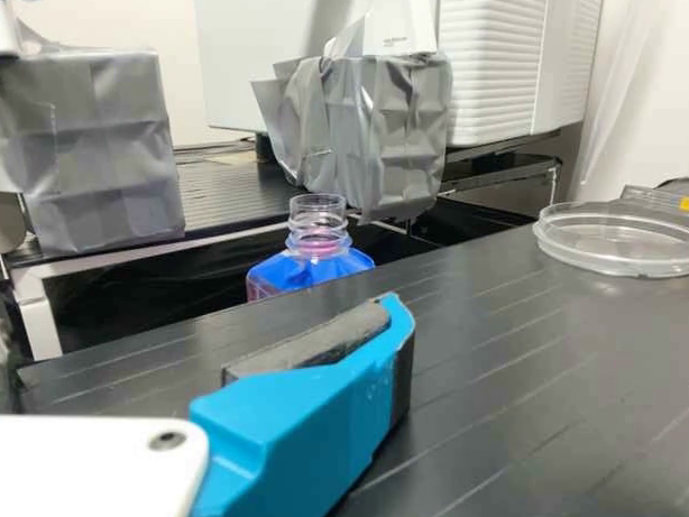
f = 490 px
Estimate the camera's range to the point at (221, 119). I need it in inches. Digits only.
26.5
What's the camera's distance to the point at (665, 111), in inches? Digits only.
25.1
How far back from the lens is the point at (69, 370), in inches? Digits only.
7.4
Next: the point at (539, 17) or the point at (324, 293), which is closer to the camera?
point at (324, 293)
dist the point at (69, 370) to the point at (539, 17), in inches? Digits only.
19.9
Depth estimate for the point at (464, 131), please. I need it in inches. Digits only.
17.4
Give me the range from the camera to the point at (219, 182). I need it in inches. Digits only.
21.7
